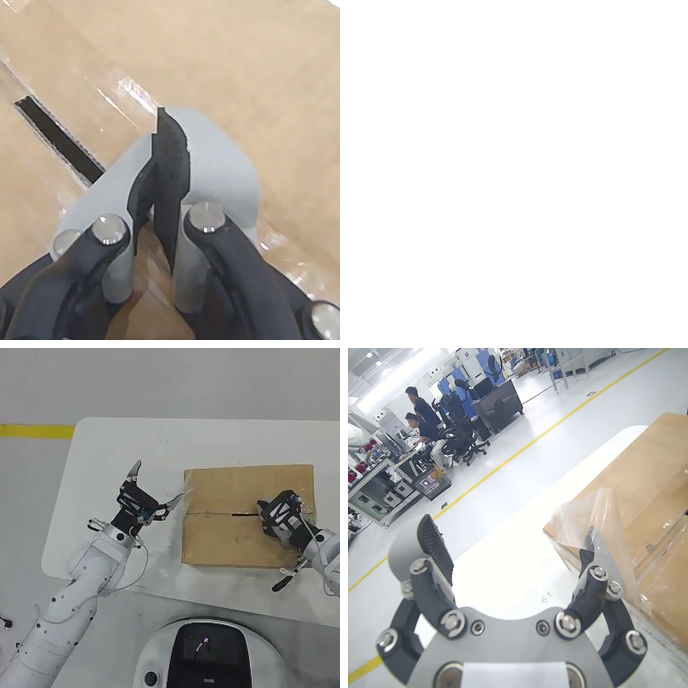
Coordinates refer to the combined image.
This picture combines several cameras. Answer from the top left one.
depth at the short dark slit at (58, 137) (mm): 130
depth at the spot at pixel (334, 141) (mm): 126
depth at the spot at pixel (267, 11) (mm): 144
depth at the spot at pixel (101, 190) (mm): 98
depth at the spot at pixel (261, 62) (mm): 136
depth at the spot at pixel (255, 44) (mm): 139
lens-to-spot at pixel (193, 4) distance (mm): 146
